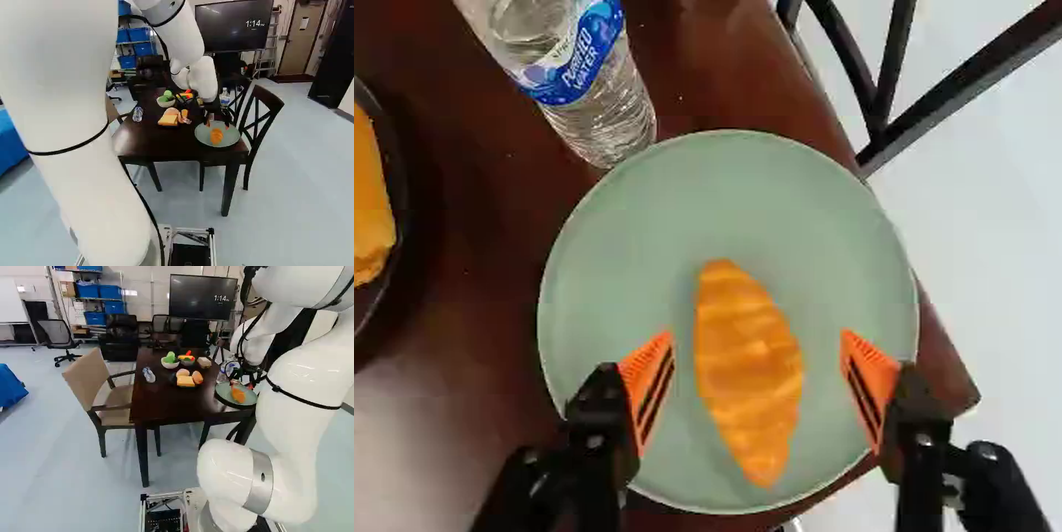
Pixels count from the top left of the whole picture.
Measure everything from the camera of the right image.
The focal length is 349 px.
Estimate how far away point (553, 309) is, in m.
0.23
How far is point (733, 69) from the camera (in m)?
0.27
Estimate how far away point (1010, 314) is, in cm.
102.6
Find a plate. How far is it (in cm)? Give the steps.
Pixel: (772, 191)
Edges: (656, 500), (796, 142)
Size in the image = sqrt((796 - 656)**2 + (500 - 142)**2) = 384 px
Real size ~ 25.8 cm
Distance = focal length * real size / size in the image = 349 * 25.8 / 384 = 23.4 cm
